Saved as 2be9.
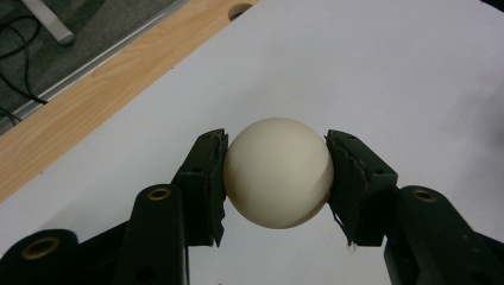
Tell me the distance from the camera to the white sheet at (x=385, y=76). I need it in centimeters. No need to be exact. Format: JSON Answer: {"estimate_cm": 35}
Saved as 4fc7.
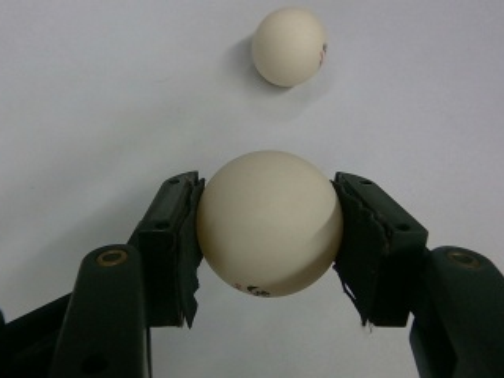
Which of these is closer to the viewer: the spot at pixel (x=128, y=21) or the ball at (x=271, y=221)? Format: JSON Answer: {"estimate": "ball at (x=271, y=221)"}
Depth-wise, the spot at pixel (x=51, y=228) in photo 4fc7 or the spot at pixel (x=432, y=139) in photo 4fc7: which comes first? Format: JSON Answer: {"estimate": "spot at pixel (x=51, y=228) in photo 4fc7"}
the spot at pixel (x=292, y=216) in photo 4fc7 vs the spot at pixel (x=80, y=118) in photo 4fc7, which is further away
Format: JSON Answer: {"estimate": "spot at pixel (x=80, y=118) in photo 4fc7"}
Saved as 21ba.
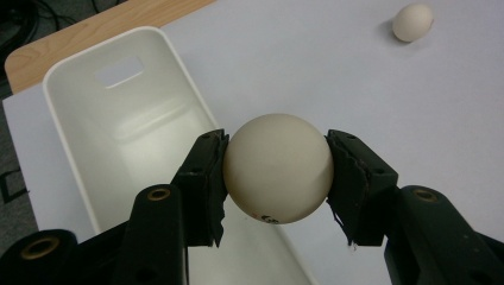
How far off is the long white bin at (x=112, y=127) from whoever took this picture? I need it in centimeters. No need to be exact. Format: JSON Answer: {"estimate_cm": 26}
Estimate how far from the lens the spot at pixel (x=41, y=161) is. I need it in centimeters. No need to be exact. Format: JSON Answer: {"estimate_cm": 27}
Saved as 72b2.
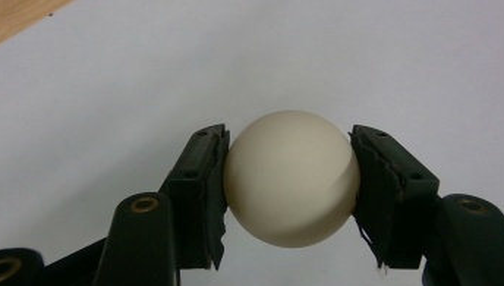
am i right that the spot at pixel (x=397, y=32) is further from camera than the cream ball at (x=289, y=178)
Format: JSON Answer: {"estimate": true}
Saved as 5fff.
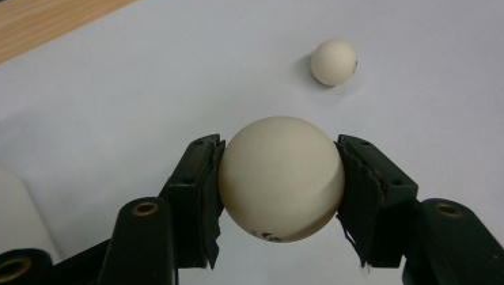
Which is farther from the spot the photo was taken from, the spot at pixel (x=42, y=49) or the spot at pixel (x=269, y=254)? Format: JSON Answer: {"estimate": "spot at pixel (x=42, y=49)"}
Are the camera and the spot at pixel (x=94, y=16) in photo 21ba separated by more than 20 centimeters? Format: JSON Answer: {"estimate": true}
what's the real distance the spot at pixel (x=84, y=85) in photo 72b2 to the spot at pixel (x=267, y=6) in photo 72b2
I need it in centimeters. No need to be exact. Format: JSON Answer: {"estimate_cm": 14}
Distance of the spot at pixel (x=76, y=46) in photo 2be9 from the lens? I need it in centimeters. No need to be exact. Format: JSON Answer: {"estimate_cm": 118}
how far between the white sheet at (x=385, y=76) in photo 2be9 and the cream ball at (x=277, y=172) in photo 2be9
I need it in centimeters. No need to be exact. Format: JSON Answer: {"estimate_cm": 33}
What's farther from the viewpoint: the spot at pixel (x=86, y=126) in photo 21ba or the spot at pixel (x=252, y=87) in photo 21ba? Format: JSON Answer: {"estimate": "spot at pixel (x=252, y=87) in photo 21ba"}
